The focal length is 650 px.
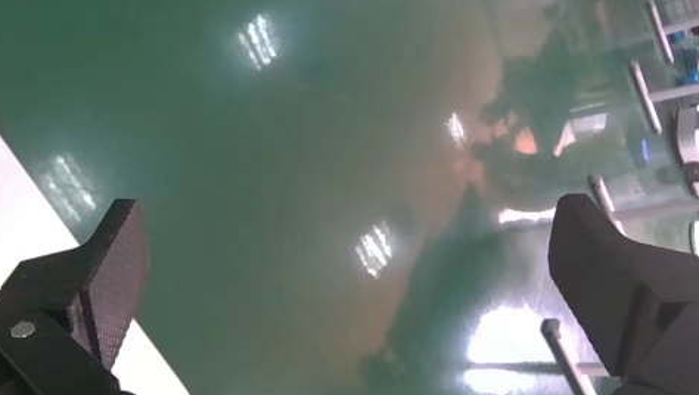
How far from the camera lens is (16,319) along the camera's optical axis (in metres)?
0.099

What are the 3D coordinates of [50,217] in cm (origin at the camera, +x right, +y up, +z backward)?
(-14.5, -1.0, -30.5)

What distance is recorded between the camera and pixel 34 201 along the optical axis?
0.982ft

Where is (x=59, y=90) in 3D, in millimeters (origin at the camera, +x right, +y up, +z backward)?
(-151, 56, -324)

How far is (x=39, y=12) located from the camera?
0.321 metres

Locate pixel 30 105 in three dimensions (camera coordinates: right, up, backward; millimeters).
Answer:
(-158, 46, -308)

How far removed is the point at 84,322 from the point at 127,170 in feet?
0.844

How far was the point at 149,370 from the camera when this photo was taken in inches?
13.22

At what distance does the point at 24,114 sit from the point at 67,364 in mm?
253

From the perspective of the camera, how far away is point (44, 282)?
11.0cm

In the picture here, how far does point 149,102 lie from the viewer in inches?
14.77

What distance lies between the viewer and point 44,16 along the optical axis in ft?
1.060

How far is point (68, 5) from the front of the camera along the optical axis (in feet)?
1.107

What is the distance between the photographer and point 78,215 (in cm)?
32.0
